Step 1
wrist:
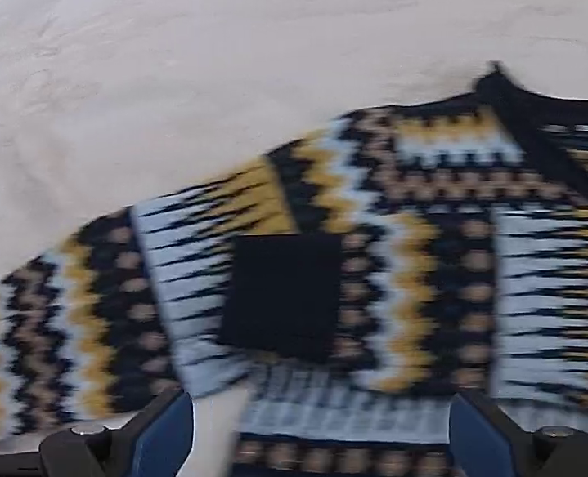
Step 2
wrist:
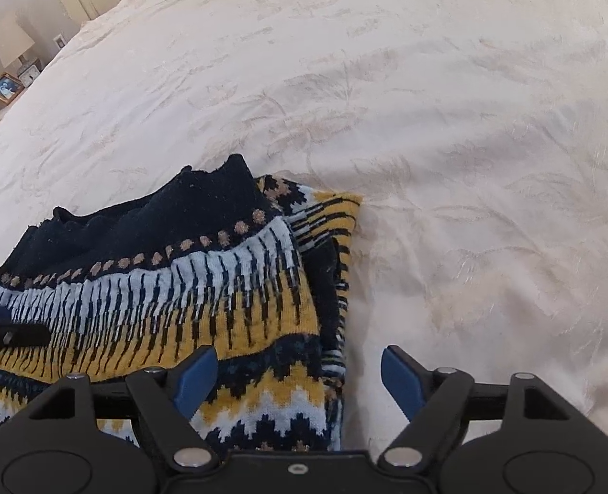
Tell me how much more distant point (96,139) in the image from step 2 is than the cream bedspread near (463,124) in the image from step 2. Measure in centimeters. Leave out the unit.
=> 16.6
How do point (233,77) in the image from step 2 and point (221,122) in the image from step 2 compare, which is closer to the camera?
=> point (221,122) in the image from step 2
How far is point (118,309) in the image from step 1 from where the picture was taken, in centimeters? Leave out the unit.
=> 31.6
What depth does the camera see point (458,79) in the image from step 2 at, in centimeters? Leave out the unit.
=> 32.2
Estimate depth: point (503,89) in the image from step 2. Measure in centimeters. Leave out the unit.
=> 29.9
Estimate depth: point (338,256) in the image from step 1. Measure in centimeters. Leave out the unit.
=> 29.9
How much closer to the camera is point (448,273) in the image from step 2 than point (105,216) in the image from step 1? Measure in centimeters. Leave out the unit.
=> 14.8
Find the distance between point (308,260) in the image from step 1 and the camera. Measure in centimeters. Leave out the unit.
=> 30.4
